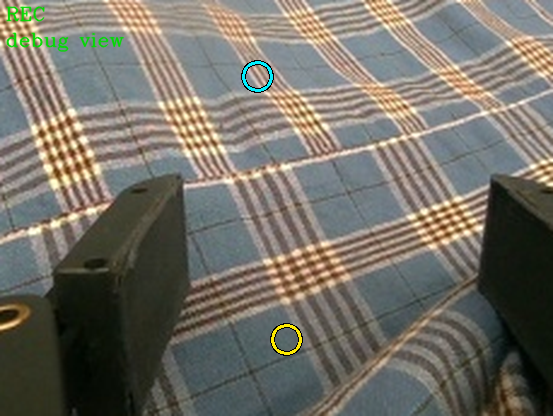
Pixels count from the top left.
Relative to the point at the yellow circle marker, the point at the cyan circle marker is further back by 4.2 cm.
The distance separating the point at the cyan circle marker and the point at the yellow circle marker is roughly 8.1 cm.
